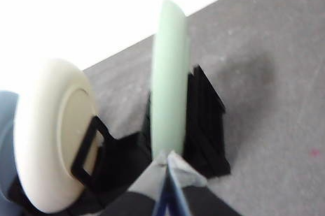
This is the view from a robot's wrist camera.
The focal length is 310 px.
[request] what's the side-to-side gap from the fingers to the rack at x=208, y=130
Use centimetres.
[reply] Right 4.5 cm.
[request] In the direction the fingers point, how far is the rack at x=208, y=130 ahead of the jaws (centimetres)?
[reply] 19.4 cm.
